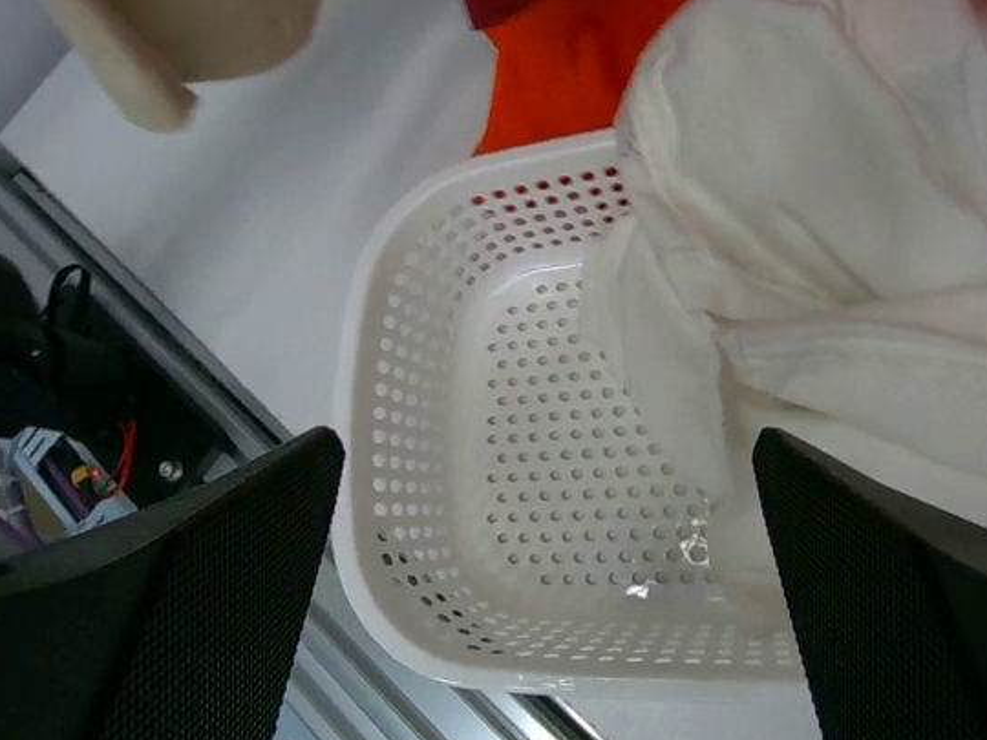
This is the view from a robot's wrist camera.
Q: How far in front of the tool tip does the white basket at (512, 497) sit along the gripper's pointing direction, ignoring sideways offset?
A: ~9.9 cm
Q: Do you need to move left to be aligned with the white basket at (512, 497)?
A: yes
